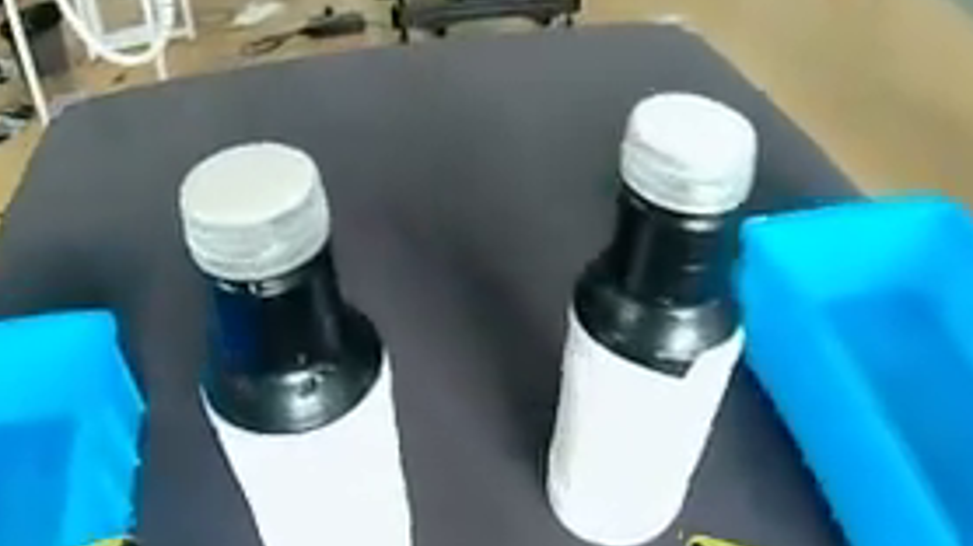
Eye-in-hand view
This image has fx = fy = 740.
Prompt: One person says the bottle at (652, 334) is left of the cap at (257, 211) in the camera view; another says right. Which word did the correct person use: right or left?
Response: right

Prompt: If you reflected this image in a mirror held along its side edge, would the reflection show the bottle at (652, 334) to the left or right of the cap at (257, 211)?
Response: left

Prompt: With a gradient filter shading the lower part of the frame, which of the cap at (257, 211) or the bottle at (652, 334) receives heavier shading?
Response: the bottle

